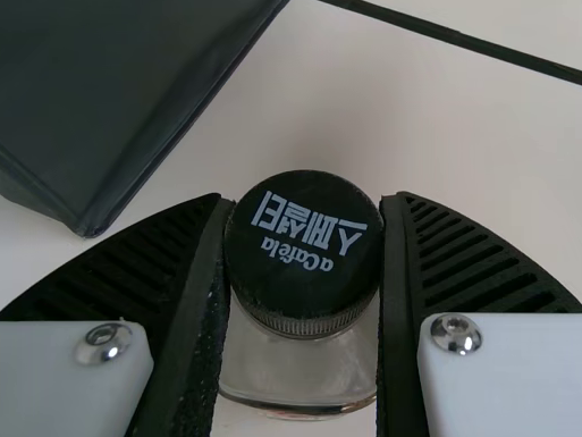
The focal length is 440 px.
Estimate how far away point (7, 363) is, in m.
0.063
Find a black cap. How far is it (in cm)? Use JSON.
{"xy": [305, 228], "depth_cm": 10.8}
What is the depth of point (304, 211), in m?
0.111
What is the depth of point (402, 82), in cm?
36.4
